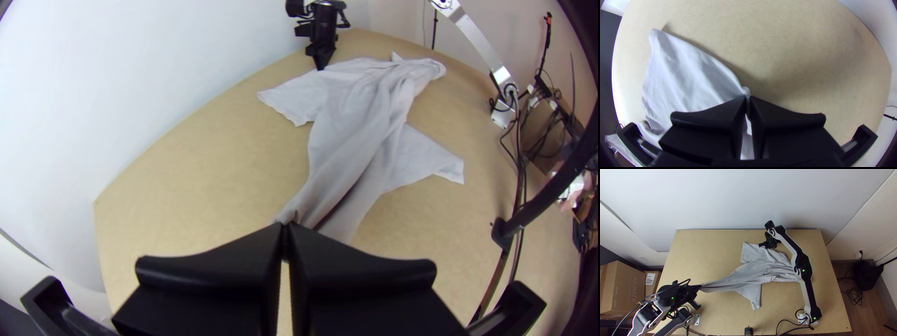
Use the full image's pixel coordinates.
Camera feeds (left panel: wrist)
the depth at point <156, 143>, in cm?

51.8 centimeters

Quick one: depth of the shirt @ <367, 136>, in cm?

35.6 centimeters

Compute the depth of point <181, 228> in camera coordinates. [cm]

34.0 centimeters

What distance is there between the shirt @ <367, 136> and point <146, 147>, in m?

0.571 meters

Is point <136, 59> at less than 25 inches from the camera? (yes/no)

yes

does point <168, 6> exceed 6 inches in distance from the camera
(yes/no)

yes

